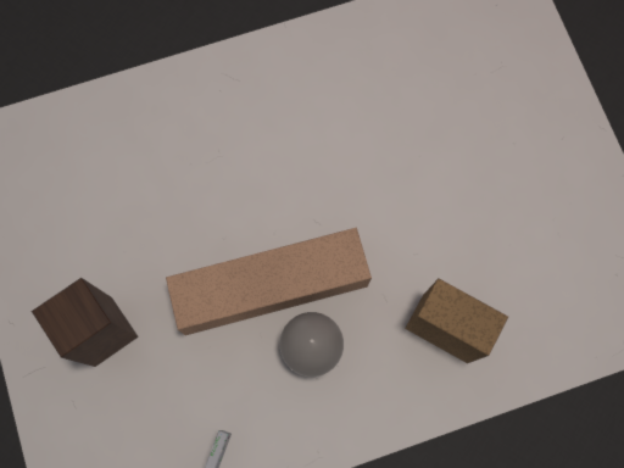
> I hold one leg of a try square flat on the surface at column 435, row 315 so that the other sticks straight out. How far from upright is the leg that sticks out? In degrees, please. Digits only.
1
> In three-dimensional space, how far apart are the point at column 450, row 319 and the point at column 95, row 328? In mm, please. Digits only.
283
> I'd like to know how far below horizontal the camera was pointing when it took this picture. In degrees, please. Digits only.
76
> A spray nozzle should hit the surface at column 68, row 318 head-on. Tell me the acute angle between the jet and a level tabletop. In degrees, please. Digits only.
90
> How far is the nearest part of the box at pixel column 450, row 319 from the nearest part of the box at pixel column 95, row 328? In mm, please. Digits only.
245
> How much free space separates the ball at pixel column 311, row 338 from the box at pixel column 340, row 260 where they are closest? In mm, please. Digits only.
12
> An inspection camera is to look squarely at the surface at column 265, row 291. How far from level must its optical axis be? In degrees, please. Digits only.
90
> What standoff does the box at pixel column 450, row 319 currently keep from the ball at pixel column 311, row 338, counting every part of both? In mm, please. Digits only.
60
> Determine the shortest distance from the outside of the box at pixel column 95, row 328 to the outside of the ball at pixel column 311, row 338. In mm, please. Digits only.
131
